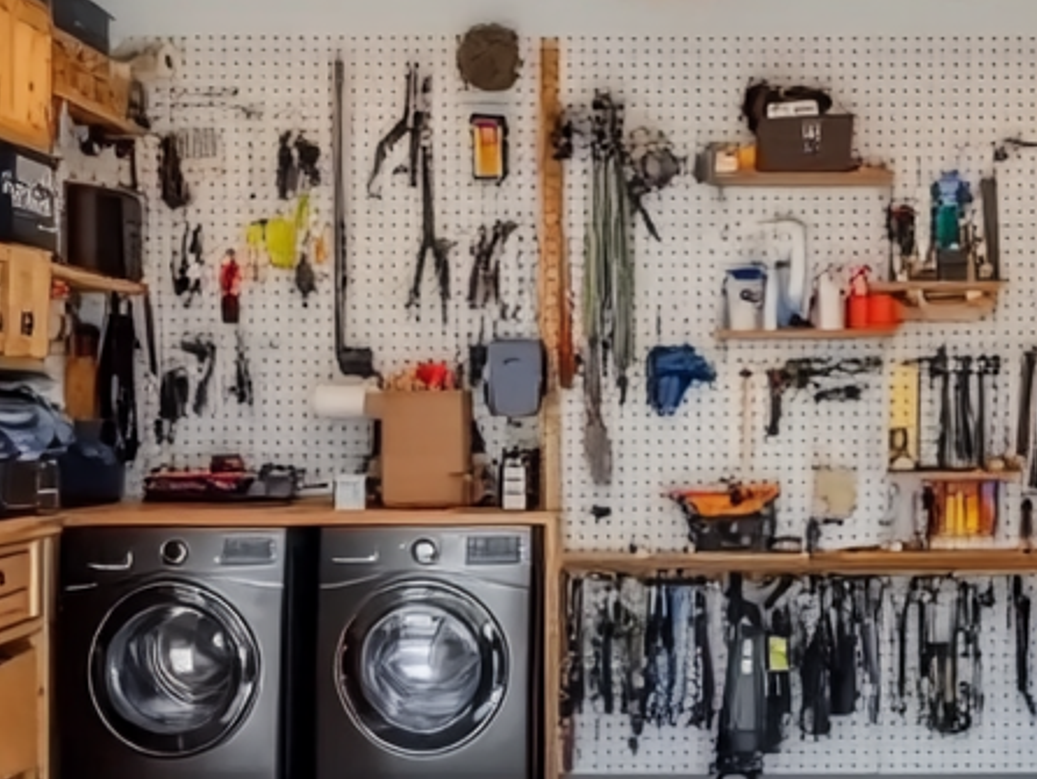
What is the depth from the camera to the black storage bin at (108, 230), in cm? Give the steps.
Opposite edges: (105, 185), (105, 275)
Physical size across the line of sight ≈ 30.2 cm
Size in the image = 275 - 185 = 90 px
Focal length ≈ 1910 px
Depth = focal length × physical size / size in the image = 1910 × 30.2 / 90 = 640.9 cm
